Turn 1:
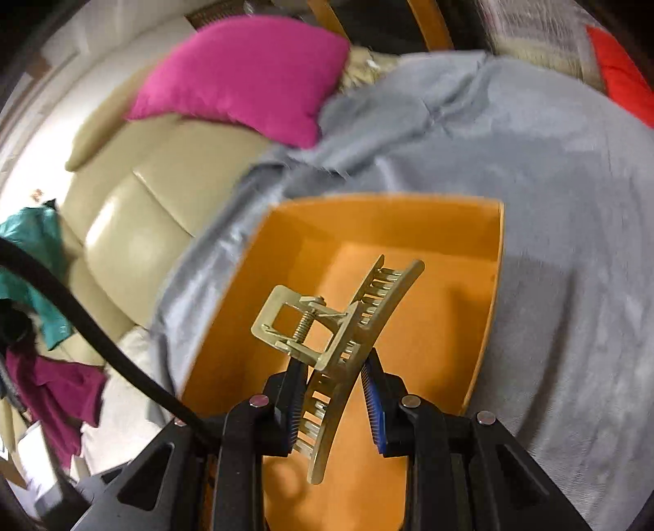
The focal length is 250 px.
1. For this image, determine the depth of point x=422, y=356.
154 mm
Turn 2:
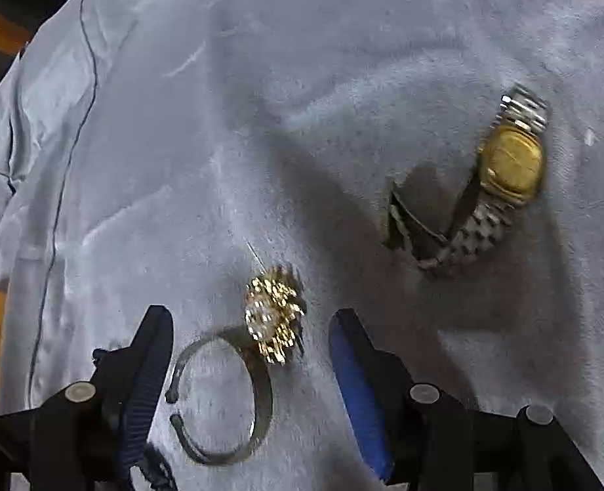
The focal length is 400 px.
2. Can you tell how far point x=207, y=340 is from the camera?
187 mm
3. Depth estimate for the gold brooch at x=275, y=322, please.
156 mm
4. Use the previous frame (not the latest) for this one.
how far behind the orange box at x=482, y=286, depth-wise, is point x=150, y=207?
189 mm
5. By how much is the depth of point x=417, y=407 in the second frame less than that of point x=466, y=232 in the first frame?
65 mm
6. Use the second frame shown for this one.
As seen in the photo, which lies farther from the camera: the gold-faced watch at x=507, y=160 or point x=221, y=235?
Point x=221, y=235
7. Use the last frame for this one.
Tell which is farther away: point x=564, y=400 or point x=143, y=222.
Point x=143, y=222
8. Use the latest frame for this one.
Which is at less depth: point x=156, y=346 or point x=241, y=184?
Point x=156, y=346
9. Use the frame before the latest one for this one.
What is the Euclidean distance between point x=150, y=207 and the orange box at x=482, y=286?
485 mm
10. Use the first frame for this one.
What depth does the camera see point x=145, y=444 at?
245 mm
